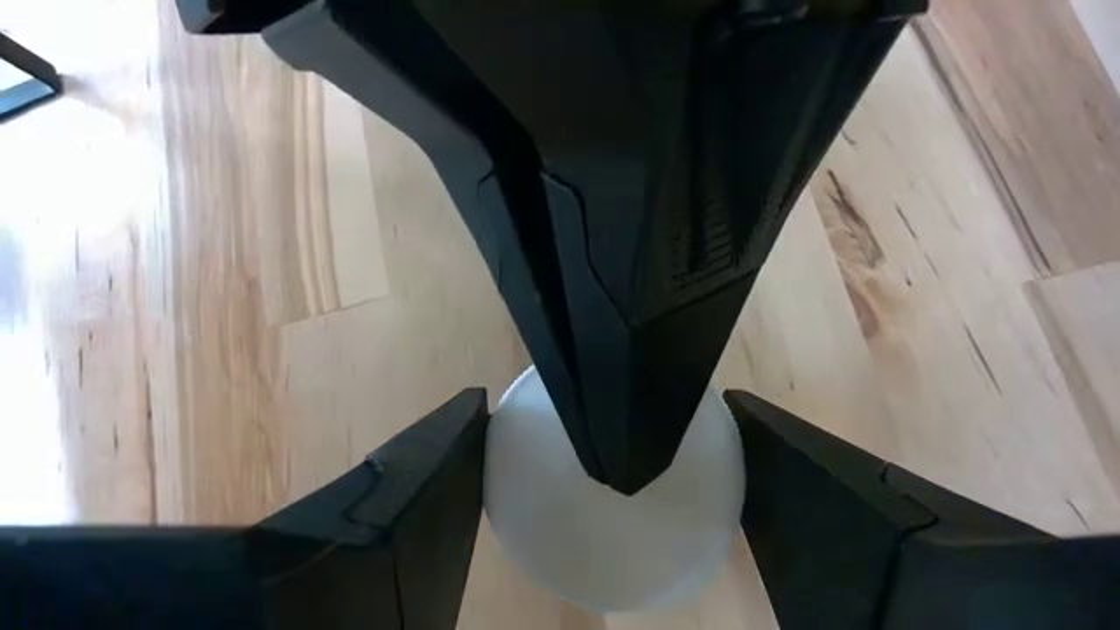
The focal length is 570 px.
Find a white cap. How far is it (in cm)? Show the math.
Pixel: (545, 524)
Edge pixels: (484, 482), (740, 507)
Size in pixels = √((740 − 484)² + (507 − 482)²) = 257 px
True size ≈ 4.2 cm
Distance = focal length × true size ÷ size in pixels = 570 × 4.2 ÷ 257 = 9.3 cm
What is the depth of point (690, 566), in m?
0.09
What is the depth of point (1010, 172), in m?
0.16
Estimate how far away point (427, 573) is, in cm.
6.9
